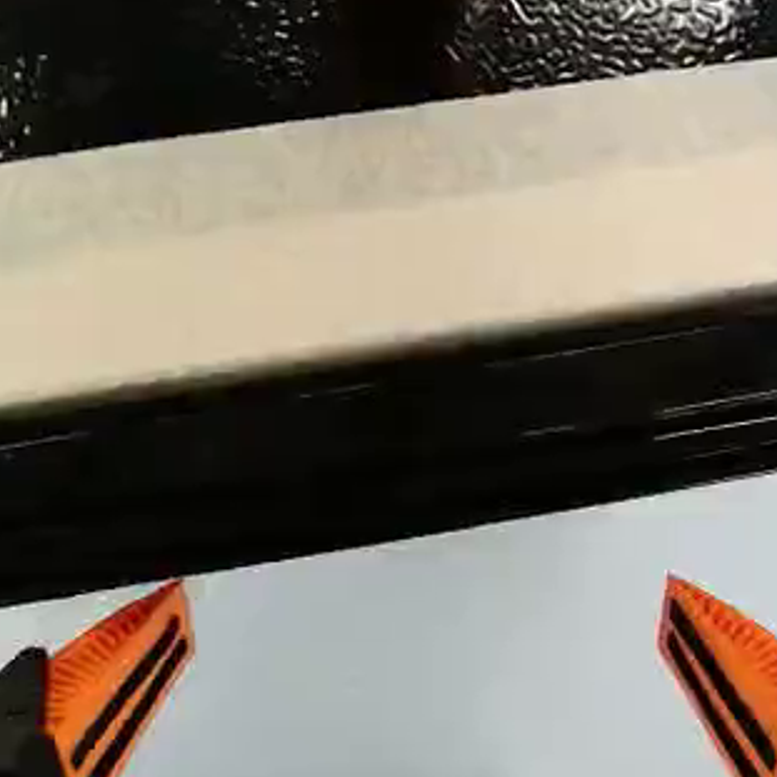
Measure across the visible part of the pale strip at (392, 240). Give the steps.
Physical size ≈ 5.1 cm
Edge pixels: (372, 113), (409, 342)
Size in pixels = sqrt((409 - 372)^2 + (342 - 113)^2) = 232 px
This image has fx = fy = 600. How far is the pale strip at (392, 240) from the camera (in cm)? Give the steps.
Depth = focal length * physical size / size in pixels = 600 * 5.1 / 232 = 13.2 cm
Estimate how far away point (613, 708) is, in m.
0.92
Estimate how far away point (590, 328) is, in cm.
13.1
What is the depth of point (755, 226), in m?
0.13
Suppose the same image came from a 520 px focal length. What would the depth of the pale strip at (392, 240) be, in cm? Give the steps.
Depth = focal length * physical size / size in pixels = 520 * 5.1 / 232 = 11.4 cm
